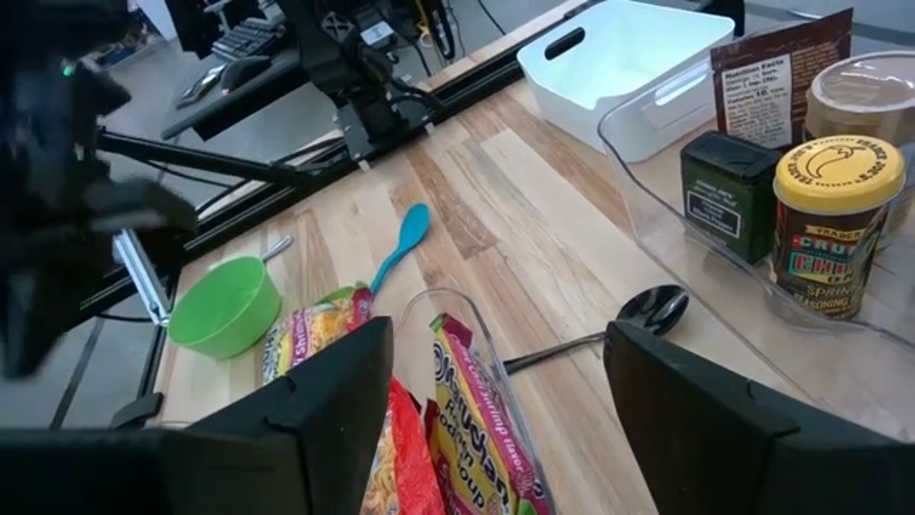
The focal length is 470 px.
fingertip plane to the tray at (847,359) (centimeters) = 13.7
TCP to the red-and-yellow noodle packet at (481,459) along tool axis (centimeters) = 7.5
the smooth turquoise plastic spoon offset from gripper (L/R) (centimeters; positive means right) = -5.8
side offset from the gripper to the tray at (847,359) (centimeters; count right as positive) = 21.8
Up/down (gripper camera) from the gripper axis to the tray at (847,359) = down
